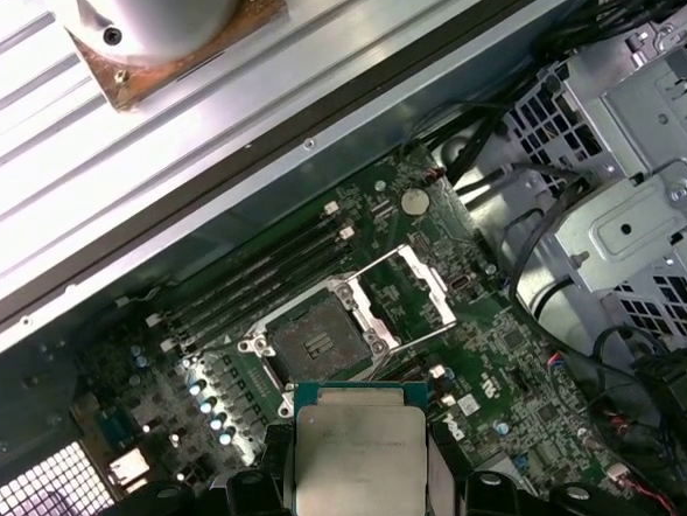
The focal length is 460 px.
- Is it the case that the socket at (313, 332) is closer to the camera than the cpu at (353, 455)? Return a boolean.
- False
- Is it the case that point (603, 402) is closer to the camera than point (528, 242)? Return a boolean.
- False
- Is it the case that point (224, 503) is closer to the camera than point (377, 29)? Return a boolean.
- True
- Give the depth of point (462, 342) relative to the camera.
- Around 337 millimeters.
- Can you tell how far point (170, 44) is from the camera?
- Depth: 338 millimeters.
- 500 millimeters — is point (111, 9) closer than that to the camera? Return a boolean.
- True
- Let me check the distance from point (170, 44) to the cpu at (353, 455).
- Close to 318 millimeters.
